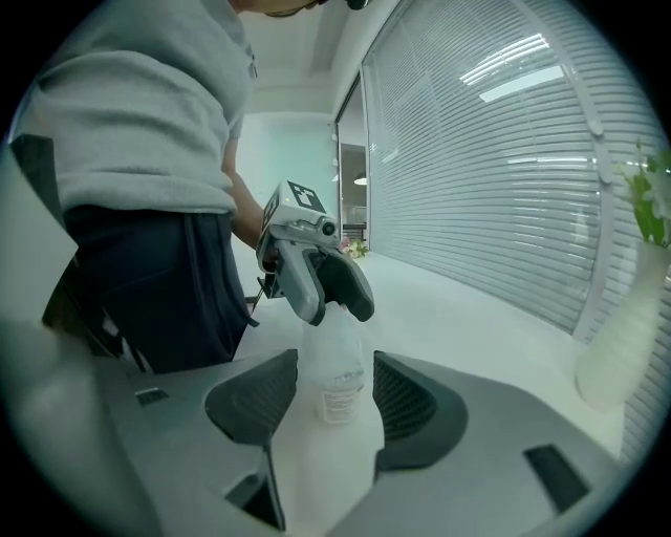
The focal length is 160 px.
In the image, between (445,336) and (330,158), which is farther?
(330,158)

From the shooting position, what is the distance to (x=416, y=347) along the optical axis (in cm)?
20.6

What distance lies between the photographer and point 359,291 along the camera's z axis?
163 mm

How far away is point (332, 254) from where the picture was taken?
8.01 inches

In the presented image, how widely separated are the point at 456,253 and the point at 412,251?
0.213 meters

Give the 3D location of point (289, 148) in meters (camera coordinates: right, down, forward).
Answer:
(-0.484, -1.308, 1.421)

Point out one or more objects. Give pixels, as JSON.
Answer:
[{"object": "cotton swab container", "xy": [334, 367]}]

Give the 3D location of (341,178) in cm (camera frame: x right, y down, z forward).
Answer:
(7.2, -102.9, 163.9)

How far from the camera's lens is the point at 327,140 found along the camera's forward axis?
1498 millimetres

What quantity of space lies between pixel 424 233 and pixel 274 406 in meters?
0.667

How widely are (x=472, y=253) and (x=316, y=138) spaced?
188.6cm

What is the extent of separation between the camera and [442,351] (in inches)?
7.48

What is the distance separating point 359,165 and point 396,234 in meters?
1.458

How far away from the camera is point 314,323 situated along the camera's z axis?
0.433 feet

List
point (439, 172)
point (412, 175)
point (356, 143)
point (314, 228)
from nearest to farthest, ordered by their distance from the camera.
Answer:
point (314, 228)
point (439, 172)
point (412, 175)
point (356, 143)

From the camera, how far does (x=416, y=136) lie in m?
0.505

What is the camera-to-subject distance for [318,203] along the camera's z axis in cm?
21.8

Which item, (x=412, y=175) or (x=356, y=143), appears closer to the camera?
(x=412, y=175)
